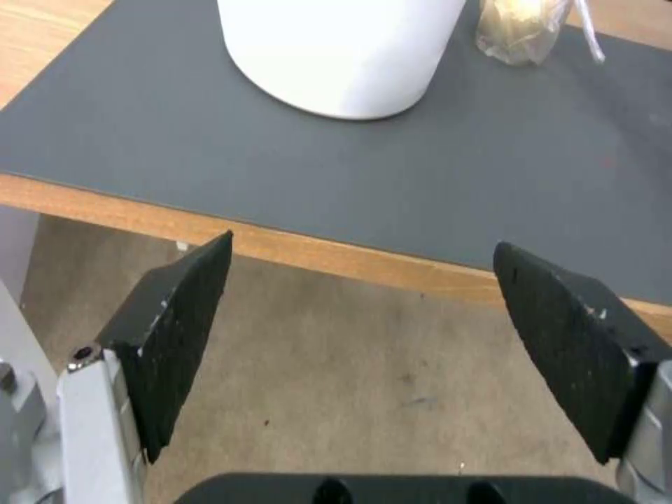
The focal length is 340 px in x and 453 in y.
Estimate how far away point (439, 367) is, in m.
1.014
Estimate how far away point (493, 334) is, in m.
1.105
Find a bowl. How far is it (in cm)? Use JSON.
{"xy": [343, 57], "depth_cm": 22.3}
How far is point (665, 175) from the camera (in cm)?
29.6
